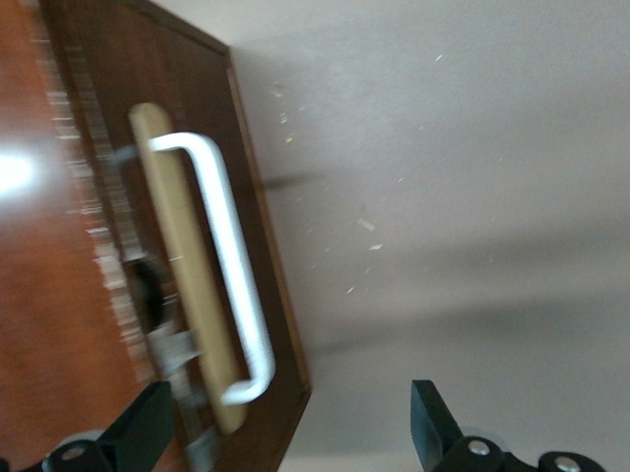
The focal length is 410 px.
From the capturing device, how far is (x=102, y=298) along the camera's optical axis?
193 millimetres

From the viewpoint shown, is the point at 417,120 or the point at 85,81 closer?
the point at 85,81

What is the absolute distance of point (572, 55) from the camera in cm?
30.7

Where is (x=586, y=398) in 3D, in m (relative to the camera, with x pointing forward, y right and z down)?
(0.353, 0.241, 0.145)

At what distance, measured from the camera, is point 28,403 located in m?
0.219

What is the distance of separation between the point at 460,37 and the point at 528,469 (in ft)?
1.037

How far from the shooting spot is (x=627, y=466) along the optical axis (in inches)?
14.01

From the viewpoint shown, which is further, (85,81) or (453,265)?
(453,265)

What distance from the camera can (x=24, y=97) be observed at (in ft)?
0.593

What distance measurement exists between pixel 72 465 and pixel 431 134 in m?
0.323

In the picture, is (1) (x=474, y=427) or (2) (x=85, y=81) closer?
(2) (x=85, y=81)

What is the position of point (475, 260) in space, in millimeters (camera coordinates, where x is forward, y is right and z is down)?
(354, 141, 21)

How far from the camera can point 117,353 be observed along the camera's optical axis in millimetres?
197

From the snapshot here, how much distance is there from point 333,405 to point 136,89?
13.36 inches

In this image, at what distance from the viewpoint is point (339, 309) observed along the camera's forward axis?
1.291 ft

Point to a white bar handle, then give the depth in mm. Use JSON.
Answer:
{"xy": [231, 269], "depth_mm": 230}

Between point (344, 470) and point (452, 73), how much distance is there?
0.402m

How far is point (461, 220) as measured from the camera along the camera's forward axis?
0.351 m
